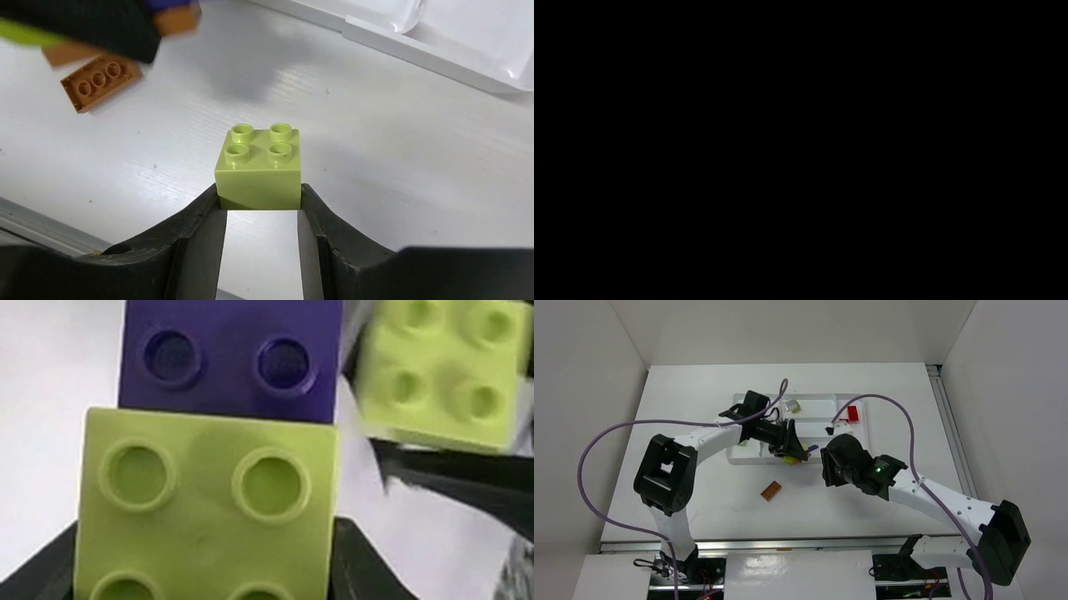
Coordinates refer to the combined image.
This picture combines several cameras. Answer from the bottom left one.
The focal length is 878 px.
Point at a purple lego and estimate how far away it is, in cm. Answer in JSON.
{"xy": [232, 316], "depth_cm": 12.3}
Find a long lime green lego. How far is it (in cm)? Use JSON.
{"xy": [203, 565], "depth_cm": 10.8}
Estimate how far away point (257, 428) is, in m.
0.109
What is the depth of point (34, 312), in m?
0.271
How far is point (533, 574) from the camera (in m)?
0.941
